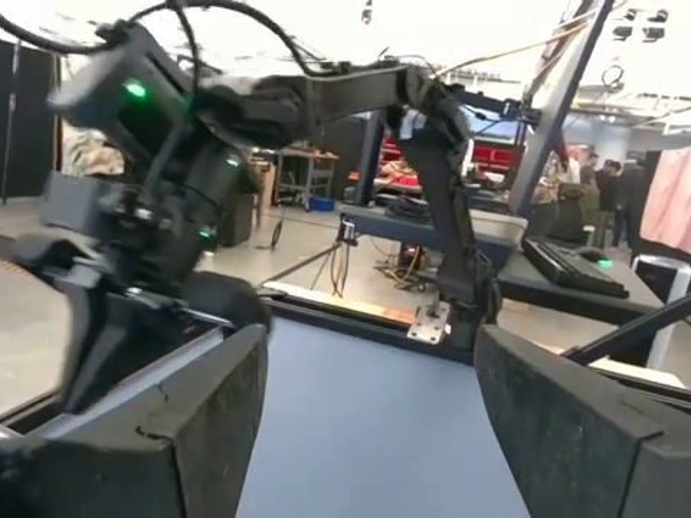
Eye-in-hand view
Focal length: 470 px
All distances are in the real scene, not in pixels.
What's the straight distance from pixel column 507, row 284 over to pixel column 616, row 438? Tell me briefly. Around 108.1 centimetres, point to point.
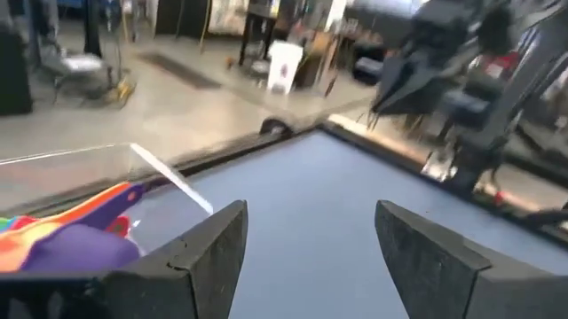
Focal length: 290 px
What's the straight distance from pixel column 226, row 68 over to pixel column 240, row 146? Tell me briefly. Around 437.1 centimetres, point to point.
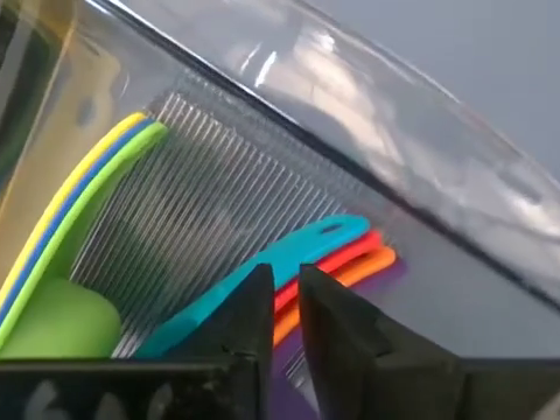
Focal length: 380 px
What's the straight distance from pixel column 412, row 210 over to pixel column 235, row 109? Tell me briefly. Around 8.0 centimetres, point to point.
